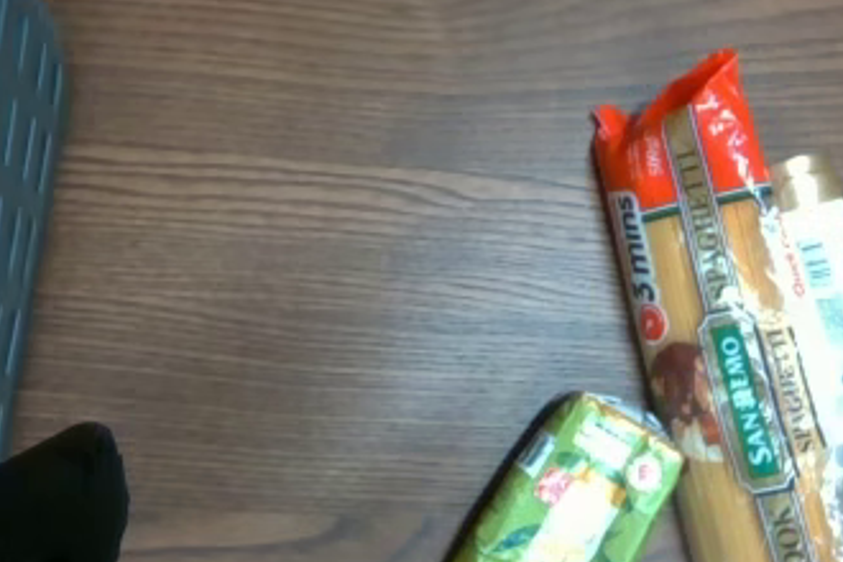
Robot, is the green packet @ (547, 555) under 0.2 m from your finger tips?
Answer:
no
